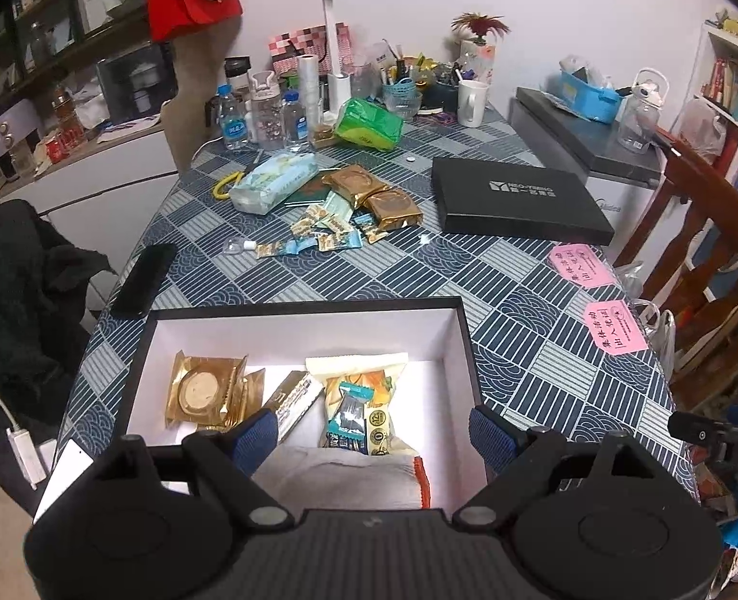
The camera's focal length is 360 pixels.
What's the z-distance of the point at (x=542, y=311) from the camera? The camera is separated from the point at (x=542, y=311) by 45.0cm.
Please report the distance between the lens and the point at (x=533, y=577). From the lens, the point at (x=533, y=577) is about 3.9cm away.
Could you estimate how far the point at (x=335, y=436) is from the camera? Measured from the camera, the point at (x=335, y=436) is 29.8cm away.
